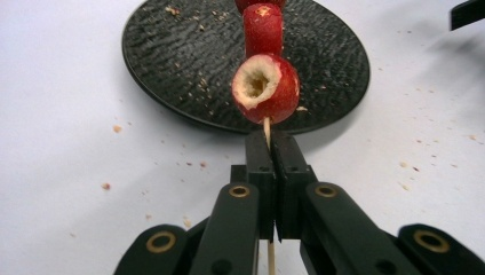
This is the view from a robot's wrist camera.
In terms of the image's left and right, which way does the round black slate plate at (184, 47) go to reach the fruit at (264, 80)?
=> Right
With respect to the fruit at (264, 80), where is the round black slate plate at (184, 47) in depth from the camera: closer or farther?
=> Farther
